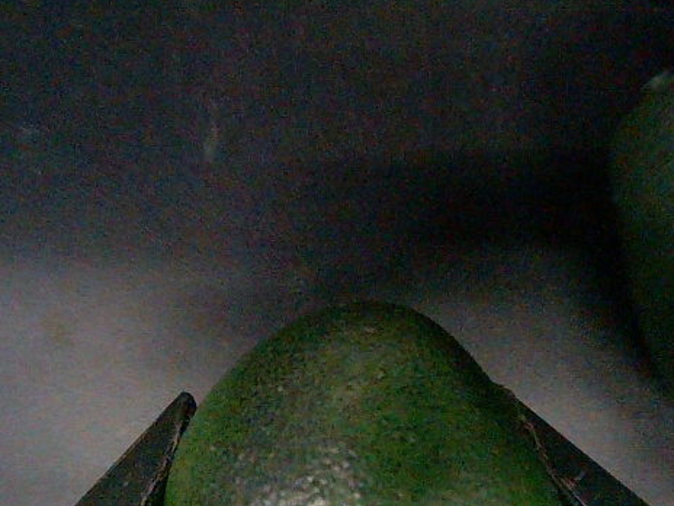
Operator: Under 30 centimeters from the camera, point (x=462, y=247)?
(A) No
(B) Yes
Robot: (B) Yes
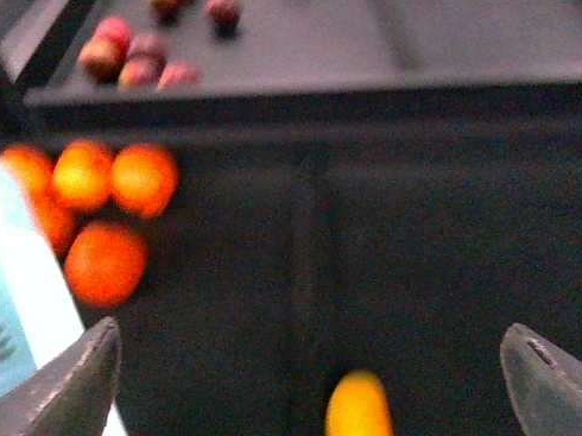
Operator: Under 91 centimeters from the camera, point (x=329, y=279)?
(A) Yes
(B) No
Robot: (A) Yes
